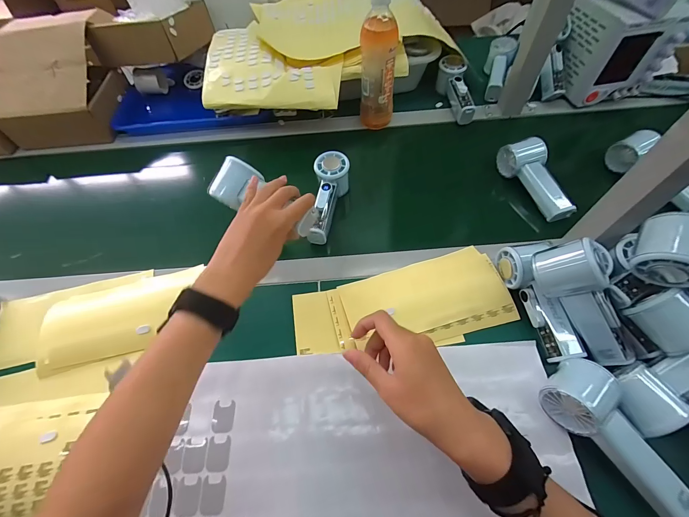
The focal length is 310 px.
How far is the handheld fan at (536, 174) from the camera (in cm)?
51.2
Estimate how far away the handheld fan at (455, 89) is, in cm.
63.9
